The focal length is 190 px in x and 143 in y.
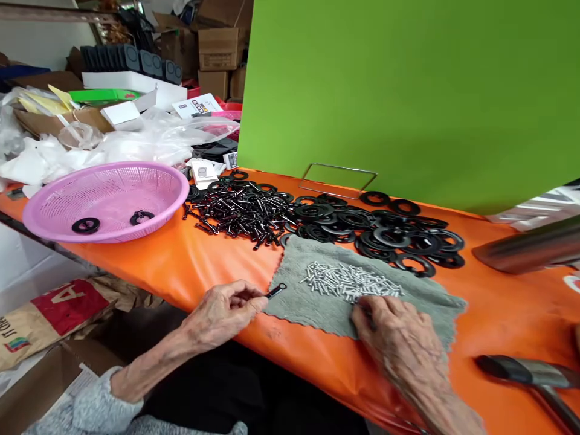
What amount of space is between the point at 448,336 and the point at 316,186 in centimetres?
42.9

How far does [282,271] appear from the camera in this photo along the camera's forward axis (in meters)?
0.360

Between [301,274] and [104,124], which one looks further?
[104,124]

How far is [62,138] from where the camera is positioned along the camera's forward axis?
1.092 feet

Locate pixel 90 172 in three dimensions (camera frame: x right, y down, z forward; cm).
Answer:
(-45.7, -15.0, 31.0)

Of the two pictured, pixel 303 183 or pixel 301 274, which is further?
pixel 303 183

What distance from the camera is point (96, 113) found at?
397mm

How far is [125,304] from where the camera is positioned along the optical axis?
0.489 metres

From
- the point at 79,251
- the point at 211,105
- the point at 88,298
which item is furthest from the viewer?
the point at 211,105

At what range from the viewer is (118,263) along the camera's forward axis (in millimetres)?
270

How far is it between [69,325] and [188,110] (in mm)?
1092

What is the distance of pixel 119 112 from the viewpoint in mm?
378

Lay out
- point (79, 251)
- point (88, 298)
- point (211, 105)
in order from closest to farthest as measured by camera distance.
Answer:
point (79, 251) → point (88, 298) → point (211, 105)

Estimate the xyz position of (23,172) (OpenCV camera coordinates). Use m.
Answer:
(-0.749, -0.183, 0.293)

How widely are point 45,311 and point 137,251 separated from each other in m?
0.448

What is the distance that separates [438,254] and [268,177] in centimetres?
41.0

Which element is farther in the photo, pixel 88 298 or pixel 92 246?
pixel 88 298

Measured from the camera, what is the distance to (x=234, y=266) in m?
0.343

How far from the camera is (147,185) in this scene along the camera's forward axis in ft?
1.402

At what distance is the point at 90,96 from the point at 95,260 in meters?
0.713

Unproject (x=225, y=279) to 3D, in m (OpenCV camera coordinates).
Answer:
(-0.104, 0.144, 0.316)

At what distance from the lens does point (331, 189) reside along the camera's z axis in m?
0.616

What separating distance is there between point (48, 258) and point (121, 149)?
575 mm
